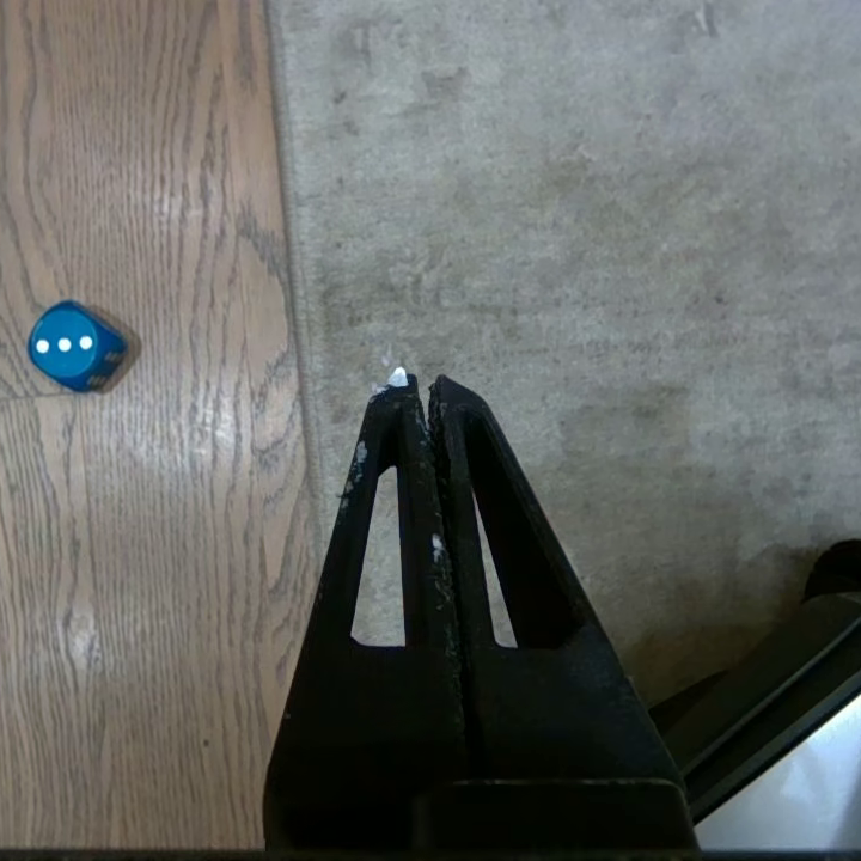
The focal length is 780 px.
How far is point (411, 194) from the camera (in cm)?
56.0
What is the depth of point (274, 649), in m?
0.568
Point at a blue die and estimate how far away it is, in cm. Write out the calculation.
Location: (78, 350)
Edges: (53, 378), (97, 317)
Size in the image = √((97 - 53)² + (378 - 317)²) = 75 px
Actual size ≈ 5.0 cm
Depth = focal length · actual size / size in the image = 780 · 5.0 / 75 = 52.0 cm
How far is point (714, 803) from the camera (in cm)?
33.1
